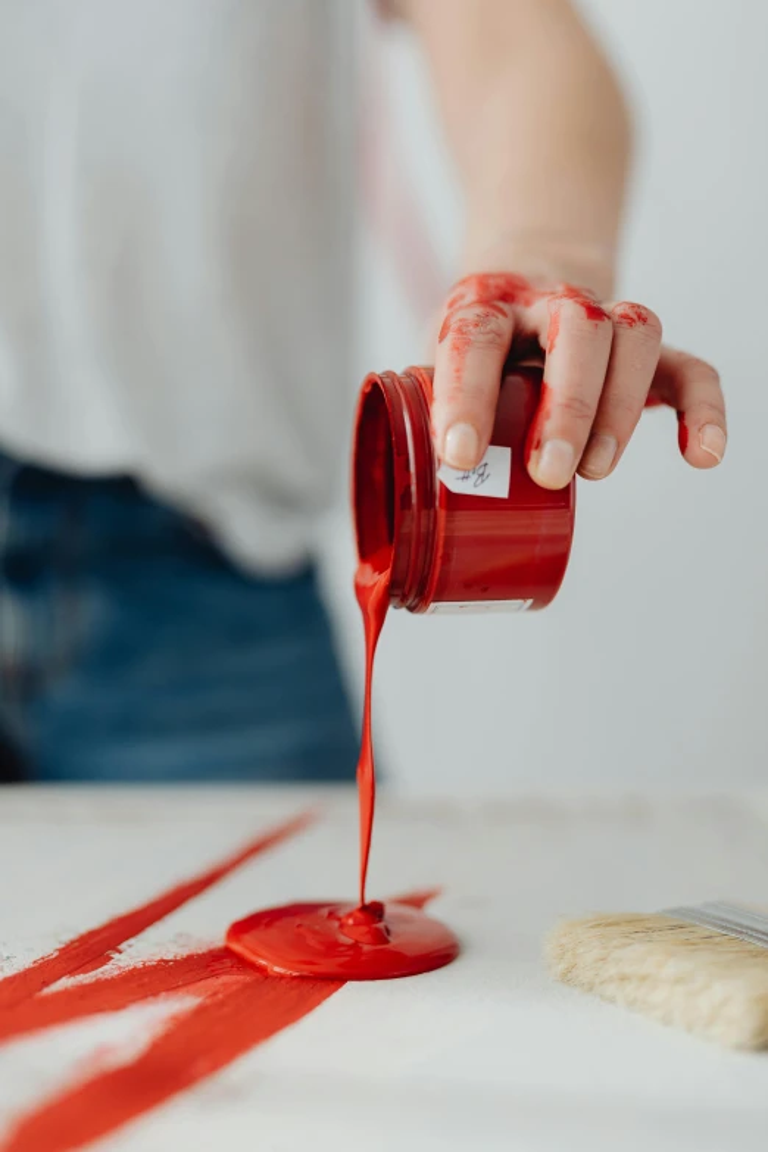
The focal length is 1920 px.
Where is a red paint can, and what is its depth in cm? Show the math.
Location: (455, 508)
Edge pixels: (364, 381), (534, 608)
Size in pixels = sqrt((534 - 364)^2 + (608 - 381)^2) = 284 px
Physical size ≈ 9.5 cm
Depth = focal length * physical size / size in pixels = 1920 * 9.5 / 284 = 64.2 cm
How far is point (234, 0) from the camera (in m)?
0.91
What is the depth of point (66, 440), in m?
0.92
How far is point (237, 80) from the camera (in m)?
0.91
